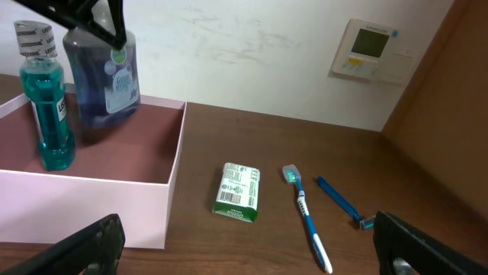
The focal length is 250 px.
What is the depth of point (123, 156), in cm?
37.8
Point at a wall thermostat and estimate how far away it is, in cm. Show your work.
Pixel: (368, 45)
Edges: (369, 79), (381, 26)
Apparent span = sqrt((381 - 369)^2 + (79 - 26)^2) = 54 px
Physical span: about 12.4 cm
Depth = focal length * physical span / apparent span = 250 * 12.4 / 54 = 57.4 cm
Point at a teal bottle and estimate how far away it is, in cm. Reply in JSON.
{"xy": [41, 69], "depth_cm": 27.0}
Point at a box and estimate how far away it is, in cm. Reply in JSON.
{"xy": [44, 214], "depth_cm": 21.9}
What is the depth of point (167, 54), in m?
0.555
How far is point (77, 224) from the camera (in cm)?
23.0
